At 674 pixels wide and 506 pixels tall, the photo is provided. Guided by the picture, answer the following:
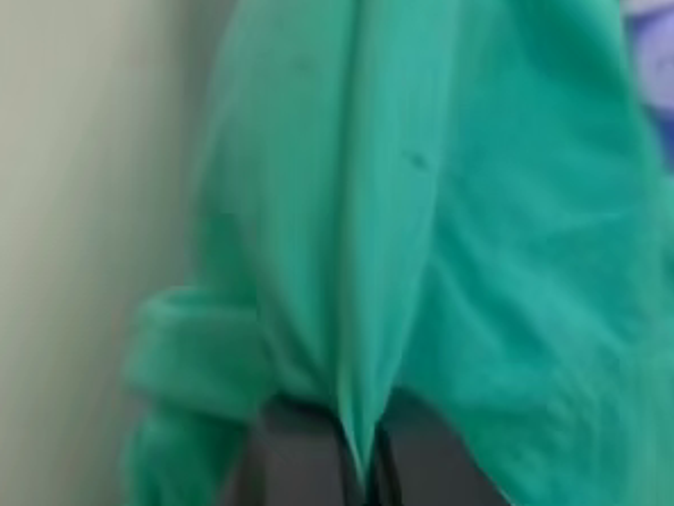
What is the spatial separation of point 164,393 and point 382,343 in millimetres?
37

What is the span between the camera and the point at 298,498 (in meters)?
0.07

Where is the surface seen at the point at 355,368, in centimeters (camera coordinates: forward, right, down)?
(8.4, 0.2, 1.1)

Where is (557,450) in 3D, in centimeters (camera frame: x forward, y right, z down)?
(12.2, 2.9, 2.7)

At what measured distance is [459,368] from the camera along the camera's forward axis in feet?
0.39

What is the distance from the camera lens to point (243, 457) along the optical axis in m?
0.08

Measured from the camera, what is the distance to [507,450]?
11.9 centimetres

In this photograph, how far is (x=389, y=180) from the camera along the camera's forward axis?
3.79 inches

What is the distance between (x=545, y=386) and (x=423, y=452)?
5.1cm

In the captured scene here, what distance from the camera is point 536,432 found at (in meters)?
0.12

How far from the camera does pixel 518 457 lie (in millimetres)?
119

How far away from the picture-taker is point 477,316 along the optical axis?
123 millimetres

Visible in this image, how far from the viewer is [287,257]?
93 mm

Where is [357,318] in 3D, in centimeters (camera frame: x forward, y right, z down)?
(8.7, 0.2, 0.6)
